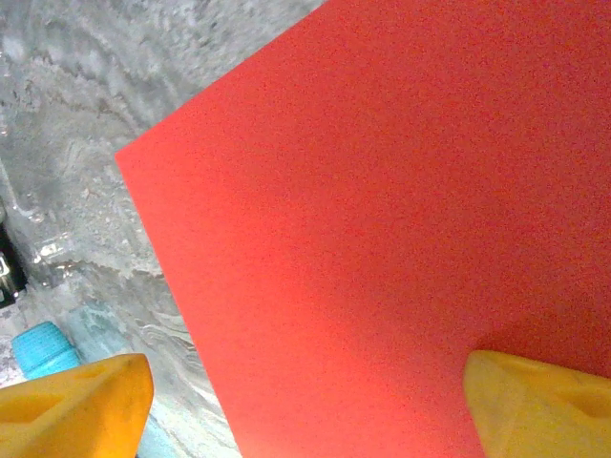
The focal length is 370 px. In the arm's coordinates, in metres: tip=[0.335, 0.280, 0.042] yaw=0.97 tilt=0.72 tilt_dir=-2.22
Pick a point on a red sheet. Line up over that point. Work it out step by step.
Red sheet: at (378, 204)
Going straight down, the gripper lands at: (364, 323)
Error right in the image ≈ 0.002 m
Error up in the image ≈ 0.038 m
Image right, in the arm's axes = (cos(yaw), sin(yaw)) = (cos(0.97), sin(0.97)) = (0.565, 0.825)
Image up, in the arm's axes = (-sin(yaw), cos(yaw)) = (-0.825, 0.565)
Move = error right × image right + error up × image up = 0.002 × (0.565, 0.825) + 0.038 × (-0.825, 0.565) = (-0.030, 0.023) m
Goal = tip + move = (0.335, 0.280) + (-0.030, 0.023) = (0.305, 0.303) m
Length of the move = √((-0.030)² + 0.023²) = 0.038 m
Lined up before the move (within 0.02 m)? 0.038 ≥ 0.02, so no
